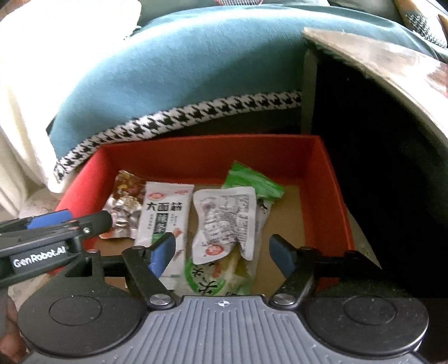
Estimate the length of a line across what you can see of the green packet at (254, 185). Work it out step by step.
Actual span ≈ 6.6 cm
Edges: (227, 174), (280, 197)
Span in the image = √((280 - 227)² + (197 - 174)²) = 58 px
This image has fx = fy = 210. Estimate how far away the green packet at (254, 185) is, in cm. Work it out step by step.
Distance = focal length · actual span / span in the image = 210 · 6.6 / 58 = 23.9 cm
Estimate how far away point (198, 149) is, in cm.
23.3
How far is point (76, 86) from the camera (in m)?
0.209
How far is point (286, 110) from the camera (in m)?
0.256
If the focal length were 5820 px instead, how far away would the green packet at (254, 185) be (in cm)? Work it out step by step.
Distance = focal length · actual span / span in the image = 5820 · 6.6 / 58 = 662.3 cm
